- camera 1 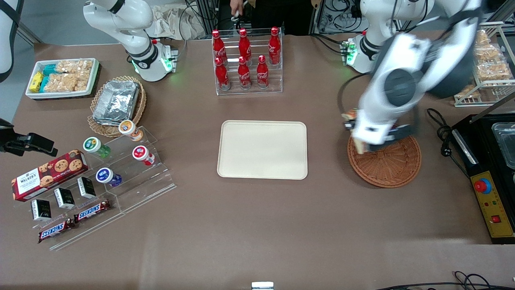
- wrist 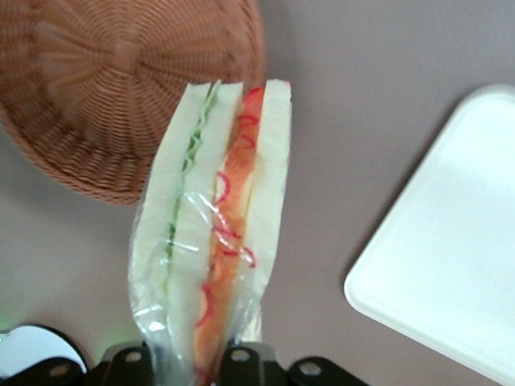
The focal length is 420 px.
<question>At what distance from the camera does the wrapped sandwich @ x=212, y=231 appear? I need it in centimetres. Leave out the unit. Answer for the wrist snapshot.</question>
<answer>13.3</answer>
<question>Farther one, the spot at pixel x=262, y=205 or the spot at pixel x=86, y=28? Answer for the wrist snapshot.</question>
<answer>spot at pixel x=86, y=28</answer>
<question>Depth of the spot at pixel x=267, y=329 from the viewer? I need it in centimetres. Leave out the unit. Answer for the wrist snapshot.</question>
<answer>52.2</answer>
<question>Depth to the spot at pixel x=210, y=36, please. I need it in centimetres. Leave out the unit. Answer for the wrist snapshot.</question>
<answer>39.5</answer>
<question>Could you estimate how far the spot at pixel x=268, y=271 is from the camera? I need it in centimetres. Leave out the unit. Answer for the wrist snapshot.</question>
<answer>13.5</answer>
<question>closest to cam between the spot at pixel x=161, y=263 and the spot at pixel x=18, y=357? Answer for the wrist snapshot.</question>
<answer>spot at pixel x=161, y=263</answer>
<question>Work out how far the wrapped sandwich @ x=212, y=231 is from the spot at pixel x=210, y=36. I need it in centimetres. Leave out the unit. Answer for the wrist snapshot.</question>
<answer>30.9</answer>
